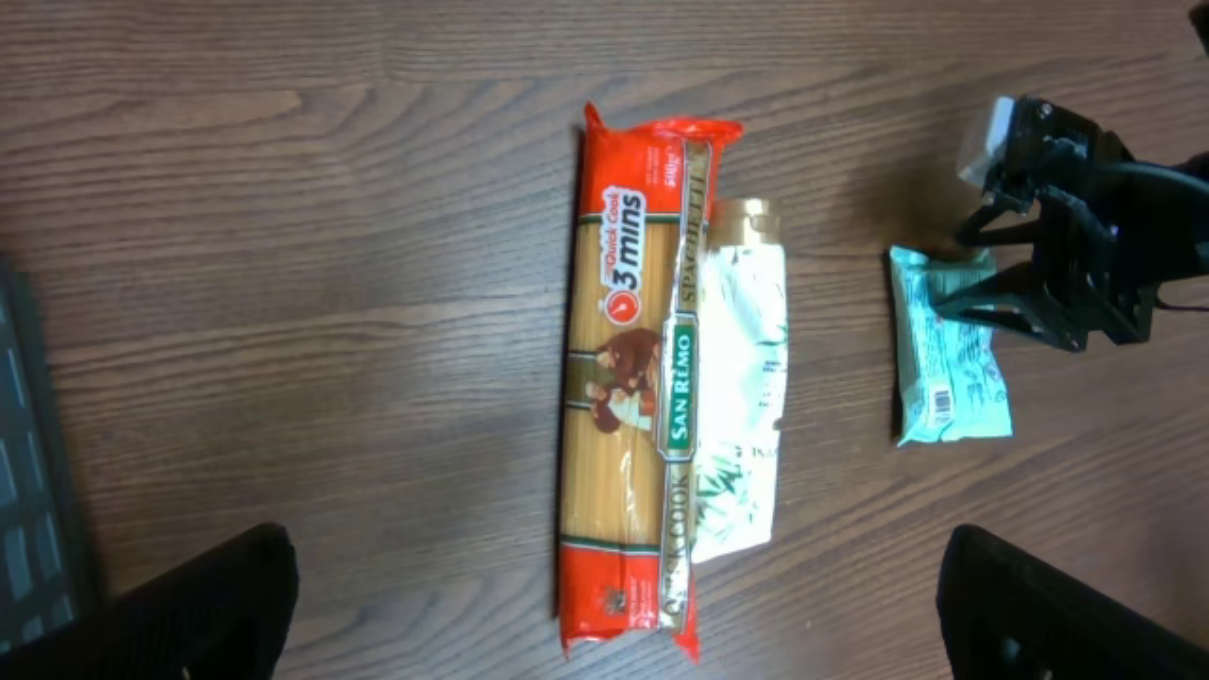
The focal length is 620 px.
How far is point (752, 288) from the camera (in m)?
0.346
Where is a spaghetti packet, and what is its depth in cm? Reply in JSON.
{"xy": [652, 161], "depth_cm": 33.3}
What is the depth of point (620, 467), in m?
0.336
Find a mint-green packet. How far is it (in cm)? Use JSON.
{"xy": [951, 378], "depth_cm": 40.4}
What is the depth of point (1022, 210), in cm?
31.4
